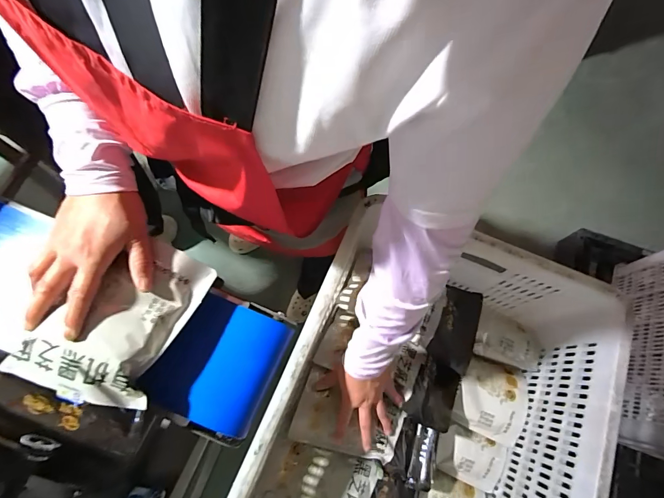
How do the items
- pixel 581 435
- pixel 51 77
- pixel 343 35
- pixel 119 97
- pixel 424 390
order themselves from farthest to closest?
pixel 424 390
pixel 581 435
pixel 51 77
pixel 119 97
pixel 343 35

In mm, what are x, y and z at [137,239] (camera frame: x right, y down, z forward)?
(-192, -7, 373)

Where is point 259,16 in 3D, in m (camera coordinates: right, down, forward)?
(-0.030, -0.100, 0.165)

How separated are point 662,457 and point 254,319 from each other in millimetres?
1296

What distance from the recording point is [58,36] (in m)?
0.204

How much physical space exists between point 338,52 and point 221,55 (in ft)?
0.193

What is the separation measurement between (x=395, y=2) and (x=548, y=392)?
2.122 ft

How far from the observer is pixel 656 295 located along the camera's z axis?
937mm

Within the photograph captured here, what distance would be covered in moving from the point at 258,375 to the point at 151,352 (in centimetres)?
11.7

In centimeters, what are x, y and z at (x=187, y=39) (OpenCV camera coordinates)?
(-6.9, -10.0, 18.6)

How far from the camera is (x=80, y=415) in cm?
35.4

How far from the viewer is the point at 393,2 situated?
140 millimetres

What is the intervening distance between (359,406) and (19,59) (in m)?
0.532

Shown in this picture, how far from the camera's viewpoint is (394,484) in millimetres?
552

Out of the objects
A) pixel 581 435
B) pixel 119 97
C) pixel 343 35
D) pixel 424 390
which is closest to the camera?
pixel 343 35

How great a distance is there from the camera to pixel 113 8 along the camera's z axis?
0.200 meters

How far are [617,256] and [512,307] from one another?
80.5 centimetres

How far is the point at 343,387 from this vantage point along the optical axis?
20.08 inches

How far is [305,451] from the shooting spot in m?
0.539

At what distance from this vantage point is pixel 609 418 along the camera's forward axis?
41.5cm

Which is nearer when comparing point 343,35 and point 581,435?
point 343,35

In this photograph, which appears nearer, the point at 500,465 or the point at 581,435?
the point at 581,435

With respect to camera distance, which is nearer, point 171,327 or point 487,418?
point 171,327
